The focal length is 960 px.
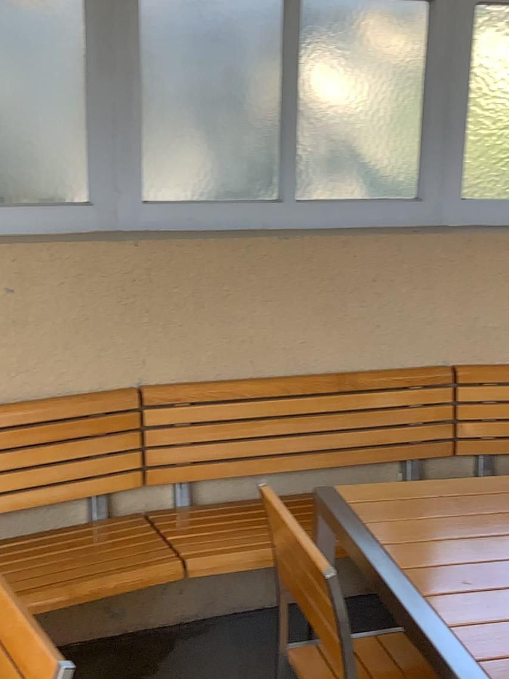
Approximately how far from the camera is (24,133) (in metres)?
2.81

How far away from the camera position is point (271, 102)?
3.06 m

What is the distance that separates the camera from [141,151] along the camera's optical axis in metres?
2.95

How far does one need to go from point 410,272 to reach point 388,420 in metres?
0.50

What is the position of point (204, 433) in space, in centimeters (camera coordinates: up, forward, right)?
(-29, 297, -16)

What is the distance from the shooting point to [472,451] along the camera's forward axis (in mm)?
3251

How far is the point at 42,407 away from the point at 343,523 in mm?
1026

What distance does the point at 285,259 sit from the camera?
3.02 metres

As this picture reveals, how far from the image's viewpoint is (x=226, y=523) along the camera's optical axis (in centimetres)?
290

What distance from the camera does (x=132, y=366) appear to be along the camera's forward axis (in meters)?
2.93

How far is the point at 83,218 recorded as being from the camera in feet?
9.37

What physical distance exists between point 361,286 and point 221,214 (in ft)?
1.70

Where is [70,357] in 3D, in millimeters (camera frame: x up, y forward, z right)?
(-53, 2848, -549)

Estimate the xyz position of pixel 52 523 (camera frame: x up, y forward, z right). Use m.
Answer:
(-0.55, 2.86, -0.60)

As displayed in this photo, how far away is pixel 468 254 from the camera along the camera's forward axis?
3.19 meters
